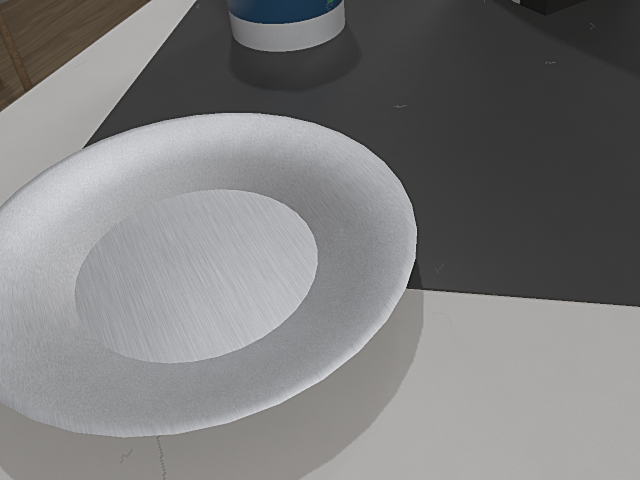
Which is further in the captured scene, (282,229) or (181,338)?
(282,229)

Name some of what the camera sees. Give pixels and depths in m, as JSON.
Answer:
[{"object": "plate", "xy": [195, 272], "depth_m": 0.216}]

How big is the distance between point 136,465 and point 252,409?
0.039 metres

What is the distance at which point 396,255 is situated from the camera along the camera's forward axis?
0.643 ft

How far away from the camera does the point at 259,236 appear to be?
22.7cm

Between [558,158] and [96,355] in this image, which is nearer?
[96,355]

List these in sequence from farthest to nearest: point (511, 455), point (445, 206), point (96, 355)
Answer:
point (445, 206)
point (96, 355)
point (511, 455)

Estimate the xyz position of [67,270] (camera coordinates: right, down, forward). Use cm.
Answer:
(-8.5, 1.0, 21.8)

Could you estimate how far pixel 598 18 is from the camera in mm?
340

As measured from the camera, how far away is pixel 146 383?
0.176 metres

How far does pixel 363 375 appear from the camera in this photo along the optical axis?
0.186 meters

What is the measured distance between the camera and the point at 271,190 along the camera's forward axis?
0.243m

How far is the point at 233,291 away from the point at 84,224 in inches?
2.60

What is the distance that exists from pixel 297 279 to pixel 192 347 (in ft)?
0.132

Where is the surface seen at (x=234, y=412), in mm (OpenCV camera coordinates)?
(-21, 42, 158)

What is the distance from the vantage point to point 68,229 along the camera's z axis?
229 millimetres

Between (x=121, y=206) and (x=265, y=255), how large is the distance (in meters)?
0.063

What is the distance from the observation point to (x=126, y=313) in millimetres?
204
